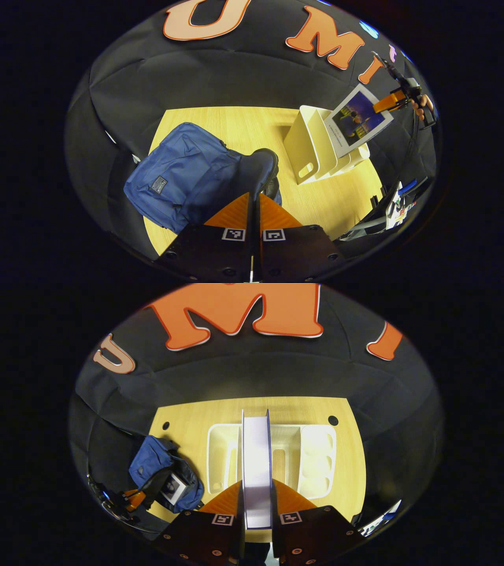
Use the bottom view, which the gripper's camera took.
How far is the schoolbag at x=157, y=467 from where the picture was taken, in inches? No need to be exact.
Approximately 15 in.
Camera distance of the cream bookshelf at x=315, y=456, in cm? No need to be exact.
About 28 cm from the camera.
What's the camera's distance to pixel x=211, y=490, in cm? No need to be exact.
32 cm from the camera.
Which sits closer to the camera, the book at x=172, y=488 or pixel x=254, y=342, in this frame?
That would be pixel x=254, y=342.
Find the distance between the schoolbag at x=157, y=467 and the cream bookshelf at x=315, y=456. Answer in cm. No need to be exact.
Close to 57 cm.
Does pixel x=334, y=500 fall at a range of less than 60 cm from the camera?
Yes
